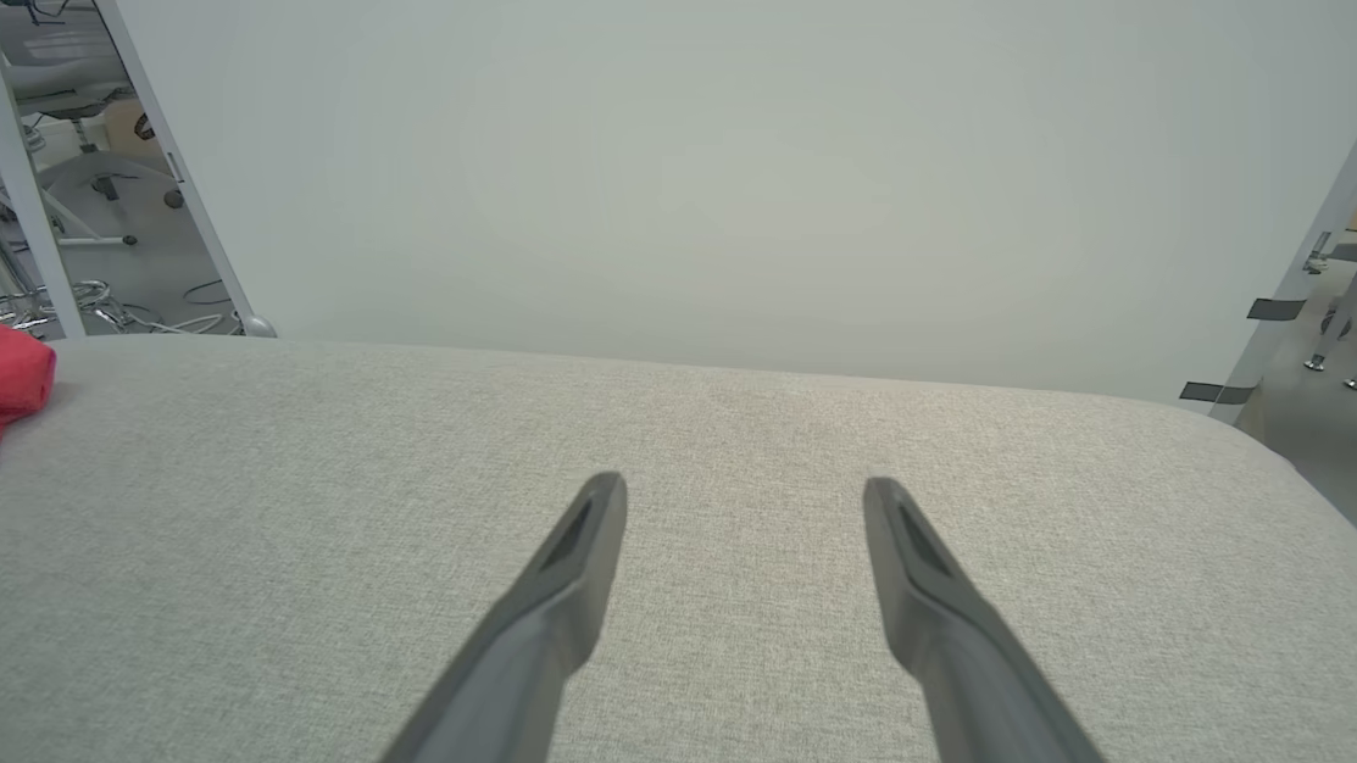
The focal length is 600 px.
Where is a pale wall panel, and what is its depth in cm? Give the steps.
Pixel: (724, 184)
Edge pixels: (205, 205), (1355, 205)
Span in pixels = 1355 - 205 = 1150 px
Real span ≈ 120.5 cm
Depth = focal length * real span / span in pixels = 600 * 120.5 / 1150 = 62.9 cm
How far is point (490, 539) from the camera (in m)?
0.297
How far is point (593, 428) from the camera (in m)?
0.381
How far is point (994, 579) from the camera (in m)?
0.286
